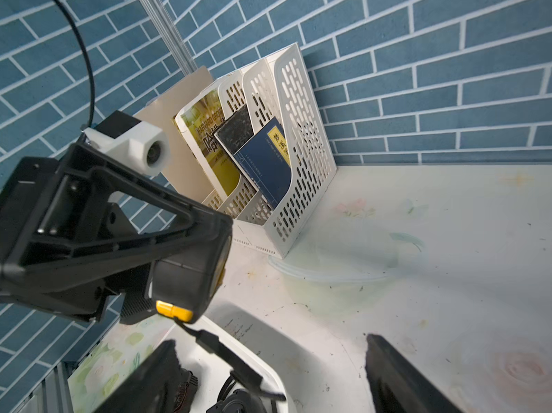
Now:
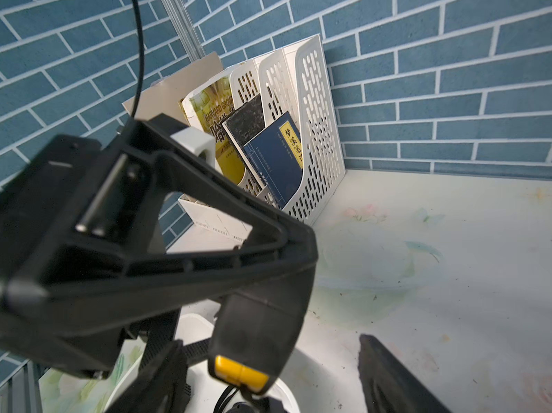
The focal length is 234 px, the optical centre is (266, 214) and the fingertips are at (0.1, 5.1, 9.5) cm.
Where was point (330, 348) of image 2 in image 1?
[320, 337]
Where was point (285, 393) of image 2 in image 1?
[272, 375]
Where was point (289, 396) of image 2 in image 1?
[276, 378]
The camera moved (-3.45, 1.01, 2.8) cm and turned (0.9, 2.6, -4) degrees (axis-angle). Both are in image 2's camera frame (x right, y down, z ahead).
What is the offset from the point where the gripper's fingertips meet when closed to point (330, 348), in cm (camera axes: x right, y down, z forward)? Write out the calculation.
In image 1: (320, 337)
Lens distortion: small
Corrected for the turn = (320, 337) rotated by (-0.9, -2.6, 4) degrees = (301, 344)
Disparity in x = 301 - 330 = -29 px
Pixels from centre = 301 - 266 = 35 px
Depth = (focal length * move right - pixels from centre * move ahead) / disparity = (234 * (-3.45) - 35 * 2.8) / (-29) = (-807.3 - 98) / (-29) = -905.3 / (-29) = 31.2 cm
Right of the camera ≈ 8.6 cm
Down from the camera ≈ 16.7 cm
From the fingertips = (right, down, depth) - fingertips = (8.6, 16.7, 31.2) - (0.1, 5.1, 9.5) = (8.5, 11.6, 21.7) cm
Between the fingers? no
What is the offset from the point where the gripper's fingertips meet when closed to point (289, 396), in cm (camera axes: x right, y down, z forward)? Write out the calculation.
In image 1: (276, 378)
Lens distortion: small
Corrected for the turn = (276, 378) rotated by (-0.9, -2.6, 4) degrees = (254, 384)
Disparity in x = 254 - 289 = -35 px
Pixels from centre = 254 - 266 = -12 px
Depth = (focal length * move right - pixels from centre * move ahead) / disparity = (234 * (-3.45) - (-12) * 2.8) / (-35) = (-807.3 - (-33.6)) / (-35) = -773.7 / (-35) = 22.1 cm
Right of the camera ≈ 2.2 cm
Down from the camera ≈ 16.1 cm
From the fingertips = (right, down, depth) - fingertips = (2.2, 16.1, 22.1) - (0.1, 5.1, 9.5) = (2.1, 11.0, 12.6) cm
Between the fingers? no
